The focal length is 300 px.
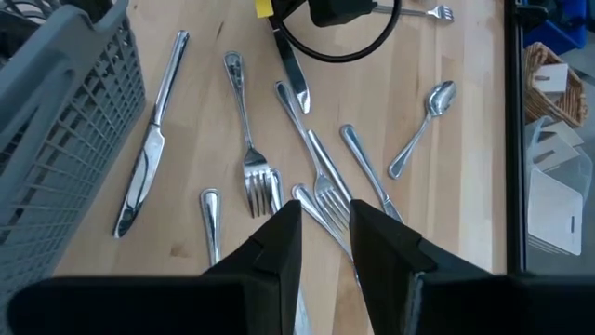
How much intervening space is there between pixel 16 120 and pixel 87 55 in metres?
0.044

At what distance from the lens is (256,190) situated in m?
0.320

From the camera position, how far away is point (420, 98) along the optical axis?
0.447 m

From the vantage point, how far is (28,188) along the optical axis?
14.8 centimetres

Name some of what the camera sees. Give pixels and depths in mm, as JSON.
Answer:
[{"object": "spoon", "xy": [423, 126], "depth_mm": 436}, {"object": "knife", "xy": [149, 153], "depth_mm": 296}]

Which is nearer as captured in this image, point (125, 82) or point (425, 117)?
point (125, 82)

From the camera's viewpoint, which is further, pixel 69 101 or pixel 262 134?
pixel 262 134

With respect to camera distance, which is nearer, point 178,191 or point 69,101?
point 69,101

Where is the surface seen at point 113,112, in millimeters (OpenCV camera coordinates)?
(-133, -38, 219)

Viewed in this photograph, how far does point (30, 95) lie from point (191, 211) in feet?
0.667

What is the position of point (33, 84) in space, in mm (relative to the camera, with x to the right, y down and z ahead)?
(-100, -30, 114)

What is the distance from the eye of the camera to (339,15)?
0.263m

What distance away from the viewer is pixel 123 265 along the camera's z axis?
27.5 cm

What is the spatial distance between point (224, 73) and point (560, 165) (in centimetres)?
199.7

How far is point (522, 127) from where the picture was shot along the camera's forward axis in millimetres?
498

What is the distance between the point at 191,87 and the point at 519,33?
0.576 m

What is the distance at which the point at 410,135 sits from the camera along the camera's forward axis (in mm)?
428

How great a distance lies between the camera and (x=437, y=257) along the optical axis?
65 millimetres
